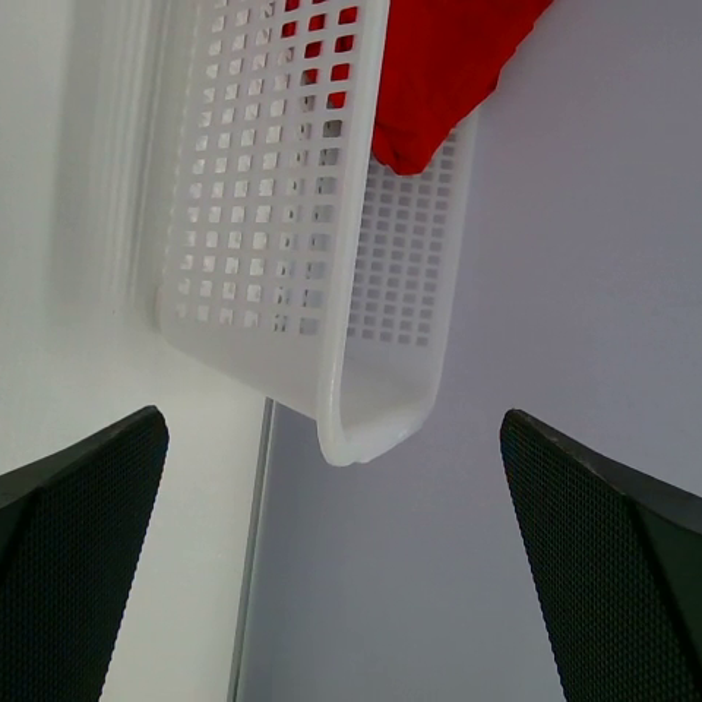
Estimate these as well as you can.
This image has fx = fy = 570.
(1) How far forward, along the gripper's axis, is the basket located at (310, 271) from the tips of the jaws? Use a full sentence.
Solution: The forward distance from the fingertips along the approach axis to the basket located at (310, 271) is 0.075 m.
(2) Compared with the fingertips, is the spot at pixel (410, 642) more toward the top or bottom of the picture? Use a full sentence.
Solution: The spot at pixel (410, 642) is closer to the bottom edge than the fingertips.
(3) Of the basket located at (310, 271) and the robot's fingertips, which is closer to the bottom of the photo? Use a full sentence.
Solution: The robot's fingertips are closer to the bottom edge than the basket located at (310, 271).
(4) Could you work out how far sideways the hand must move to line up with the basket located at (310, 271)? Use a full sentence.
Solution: Measured sideways from the fingers, the position of the basket located at (310, 271) is 0.008 m left.
